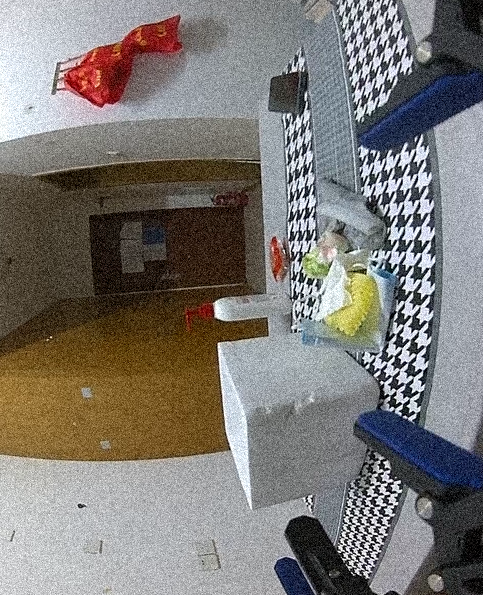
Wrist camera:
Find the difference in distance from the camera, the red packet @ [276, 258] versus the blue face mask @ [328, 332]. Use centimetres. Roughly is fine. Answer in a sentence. Depth-wise, the red packet @ [276, 258] exceeds the blue face mask @ [328, 332] by 26 centimetres.
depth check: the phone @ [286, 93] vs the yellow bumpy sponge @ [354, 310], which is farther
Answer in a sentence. Of the phone @ [286, 93] and the yellow bumpy sponge @ [354, 310], the one with the larger depth is the phone.
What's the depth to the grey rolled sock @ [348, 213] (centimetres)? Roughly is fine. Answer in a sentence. The distance between the lens and the grey rolled sock @ [348, 213] is 32 centimetres.
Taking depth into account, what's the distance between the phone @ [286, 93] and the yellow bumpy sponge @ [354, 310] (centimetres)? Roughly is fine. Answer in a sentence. The phone @ [286, 93] and the yellow bumpy sponge @ [354, 310] sit about 41 centimetres from each other.
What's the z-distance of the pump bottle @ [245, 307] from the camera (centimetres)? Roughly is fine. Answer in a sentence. Seen from the camera, the pump bottle @ [245, 307] lies at a depth of 58 centimetres.
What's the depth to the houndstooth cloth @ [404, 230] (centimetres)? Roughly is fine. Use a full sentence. The camera's distance to the houndstooth cloth @ [404, 230] comes out to 27 centimetres.
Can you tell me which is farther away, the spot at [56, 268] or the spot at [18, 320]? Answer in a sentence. Between the spot at [56, 268] and the spot at [18, 320], the greater distance from the camera belongs to the spot at [56, 268].
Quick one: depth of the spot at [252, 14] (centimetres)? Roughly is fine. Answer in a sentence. Along the camera's viewing axis, the spot at [252, 14] is 121 centimetres out.
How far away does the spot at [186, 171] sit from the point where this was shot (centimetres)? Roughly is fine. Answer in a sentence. Measured from the camera, the spot at [186, 171] is 277 centimetres away.
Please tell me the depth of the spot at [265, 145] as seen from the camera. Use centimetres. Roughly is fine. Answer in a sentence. In this image, the depth of the spot at [265, 145] is roughly 65 centimetres.
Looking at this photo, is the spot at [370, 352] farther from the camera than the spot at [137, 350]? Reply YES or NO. NO
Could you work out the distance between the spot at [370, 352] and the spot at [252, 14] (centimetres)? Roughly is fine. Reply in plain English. Straight-line distance, the spot at [370, 352] to the spot at [252, 14]: 185 centimetres.
